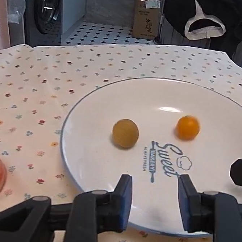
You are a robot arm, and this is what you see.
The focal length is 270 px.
Looking at this photo, what's the depth of the small orange fruit at pixel (188, 127)?
A. 28.4 centimeters
B. 17.0 centimeters
A.
Between the white plate at pixel (235, 107) and the yellow-green round fruit at pixel (125, 132), which is further from where the shot was taken?
A. the white plate
B. the yellow-green round fruit
A.
Would a ruler show the small orange fruit at pixel (188, 127) as wider than 5 centimeters?
A. No
B. Yes
A.
